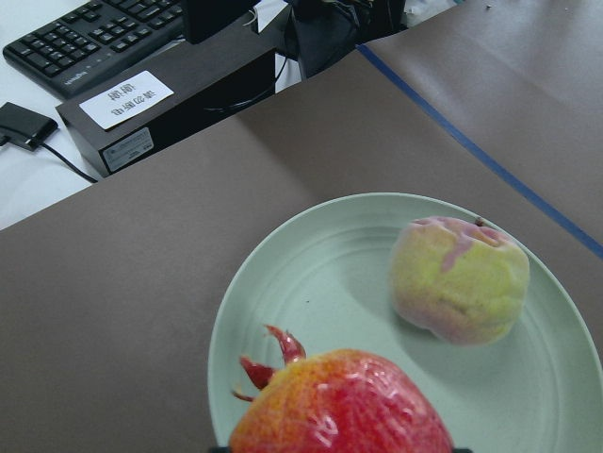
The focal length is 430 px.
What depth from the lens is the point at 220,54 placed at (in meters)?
0.481

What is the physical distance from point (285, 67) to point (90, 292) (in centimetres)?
38.9

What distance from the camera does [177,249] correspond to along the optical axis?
316 mm

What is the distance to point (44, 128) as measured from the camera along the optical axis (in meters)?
0.481

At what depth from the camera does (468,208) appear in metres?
0.347

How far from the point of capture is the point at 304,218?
0.988ft

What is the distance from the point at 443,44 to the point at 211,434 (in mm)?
427

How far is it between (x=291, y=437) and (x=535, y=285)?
224mm

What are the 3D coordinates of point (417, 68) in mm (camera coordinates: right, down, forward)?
(117, -158, 438)

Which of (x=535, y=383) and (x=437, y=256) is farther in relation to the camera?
(x=535, y=383)

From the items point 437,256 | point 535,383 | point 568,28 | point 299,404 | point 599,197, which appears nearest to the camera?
point 299,404

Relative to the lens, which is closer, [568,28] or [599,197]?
[599,197]

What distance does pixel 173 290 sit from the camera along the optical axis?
299 mm

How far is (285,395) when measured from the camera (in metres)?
0.142

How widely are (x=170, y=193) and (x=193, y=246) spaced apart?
53 millimetres

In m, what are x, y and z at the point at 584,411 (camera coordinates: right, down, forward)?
(0.160, 0.105, 0.245)

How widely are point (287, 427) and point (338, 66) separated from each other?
14.76 inches

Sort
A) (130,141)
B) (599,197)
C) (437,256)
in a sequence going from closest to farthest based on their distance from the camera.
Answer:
(437,256), (599,197), (130,141)

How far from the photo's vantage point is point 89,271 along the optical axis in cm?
30.4

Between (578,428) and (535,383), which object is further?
(535,383)

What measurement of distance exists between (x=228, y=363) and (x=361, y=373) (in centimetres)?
12.8

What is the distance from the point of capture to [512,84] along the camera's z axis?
431 mm

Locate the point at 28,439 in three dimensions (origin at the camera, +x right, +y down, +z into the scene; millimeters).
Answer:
(-155, 122, 245)
